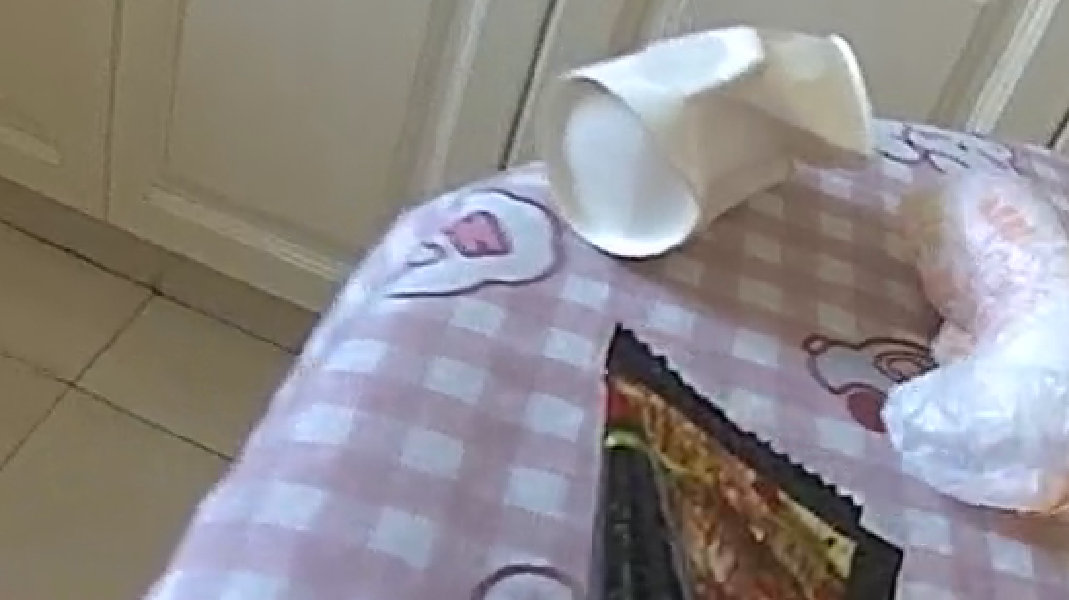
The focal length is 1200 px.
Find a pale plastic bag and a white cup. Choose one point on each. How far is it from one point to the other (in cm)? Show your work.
Pale plastic bag: at (1029, 398), depth ≈ 29.4 cm
White cup: at (672, 135), depth ≈ 30.1 cm
Gap across the image ≈ 11.2 cm
Depth gap = 30.1 - 29.4 = 0.7 cm
Total distance = √(gap across the image² + depth gap²) = √(11.2² + 0.7²) = 11.2 cm
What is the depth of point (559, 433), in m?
0.279
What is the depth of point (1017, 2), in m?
0.850
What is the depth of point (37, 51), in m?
1.096
